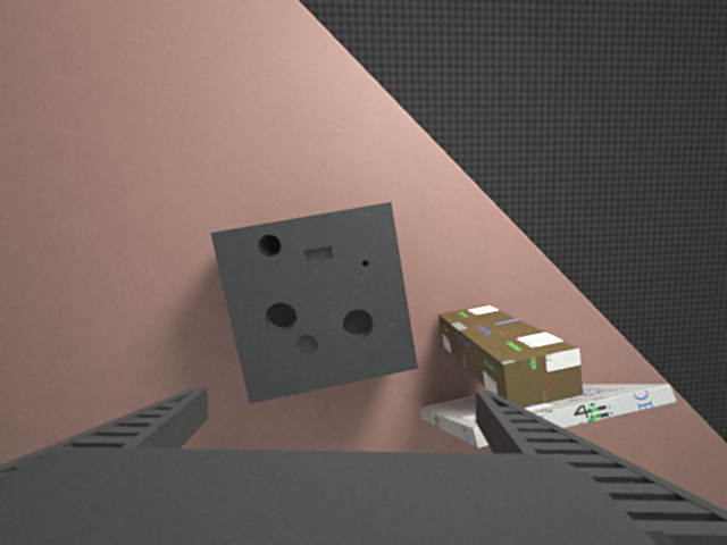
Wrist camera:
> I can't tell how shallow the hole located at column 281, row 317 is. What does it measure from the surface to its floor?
1.4 centimeters.
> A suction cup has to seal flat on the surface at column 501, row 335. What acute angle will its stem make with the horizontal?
0°.
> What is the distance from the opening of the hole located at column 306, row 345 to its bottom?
0.3 centimeters.
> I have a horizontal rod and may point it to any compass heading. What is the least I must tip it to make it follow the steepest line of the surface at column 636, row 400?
24°.
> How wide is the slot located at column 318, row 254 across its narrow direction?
0.9 centimeters.
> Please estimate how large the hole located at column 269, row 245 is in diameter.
1.6 centimeters.
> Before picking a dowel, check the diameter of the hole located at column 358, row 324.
2.3 centimeters.
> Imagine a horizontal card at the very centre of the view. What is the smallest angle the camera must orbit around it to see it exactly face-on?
9°.
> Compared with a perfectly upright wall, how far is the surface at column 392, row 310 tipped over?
90°.
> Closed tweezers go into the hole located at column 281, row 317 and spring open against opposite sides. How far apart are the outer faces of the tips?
2.2 centimeters.
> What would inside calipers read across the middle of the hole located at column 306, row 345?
1.6 centimeters.
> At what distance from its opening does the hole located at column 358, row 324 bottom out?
1.2 centimeters.
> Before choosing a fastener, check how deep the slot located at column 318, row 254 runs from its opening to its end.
0.3 centimeters.
